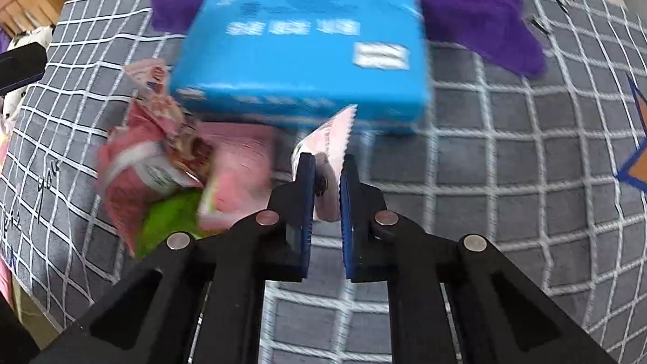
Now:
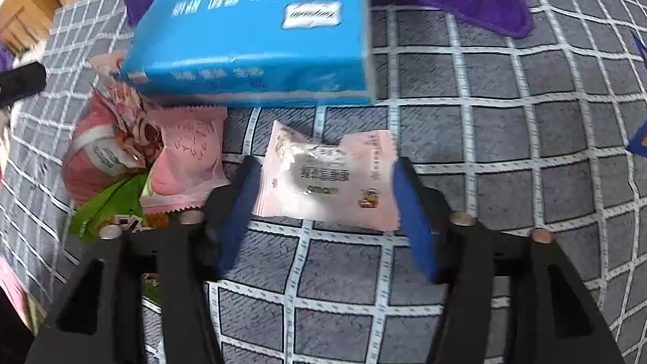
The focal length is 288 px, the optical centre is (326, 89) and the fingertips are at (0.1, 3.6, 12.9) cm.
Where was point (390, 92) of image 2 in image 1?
[429, 123]
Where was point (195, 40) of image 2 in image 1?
[261, 65]
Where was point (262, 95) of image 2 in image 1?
[314, 120]
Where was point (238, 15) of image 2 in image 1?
[306, 45]
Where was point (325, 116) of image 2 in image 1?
[372, 141]
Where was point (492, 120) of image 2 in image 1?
[510, 151]
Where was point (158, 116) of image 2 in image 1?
[208, 133]
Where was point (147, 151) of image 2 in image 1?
[192, 166]
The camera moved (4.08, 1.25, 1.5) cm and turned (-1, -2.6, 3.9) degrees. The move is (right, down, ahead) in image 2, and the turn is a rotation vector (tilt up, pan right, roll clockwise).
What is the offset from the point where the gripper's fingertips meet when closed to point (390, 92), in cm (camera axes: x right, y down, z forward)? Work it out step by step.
In image 1: (429, 123)
Lens distortion: too large to triangulate
Estimated depth ~ 16.7 cm
Right of the camera = (x - centre x) * depth / focal length = (390 - 326) * 16.7 / 288 = 3.7 cm
Down from the camera = (y - centre y) * depth / focal length = (92 - 89) * 16.7 / 288 = 0.2 cm
From the fingertips = (right, down, depth) - fingertips = (3.7, 0.2, 16.7) - (0.1, 3.6, 12.9) = (3.6, -3.4, 3.8) cm
Between the fingers? no
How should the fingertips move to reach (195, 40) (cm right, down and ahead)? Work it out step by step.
In image 1: (261, 65)
Lens distortion: too large to triangulate
Estimated depth ~ 14.1 cm
Right of the camera ~ -7.0 cm
Down from the camera ~ -2.6 cm
From the fingertips = (right, down, depth) - fingertips = (-7.0, -2.6, 14.1) - (0.1, 3.6, 12.9) = (-7.1, -6.2, 1.2) cm
Between the fingers? no
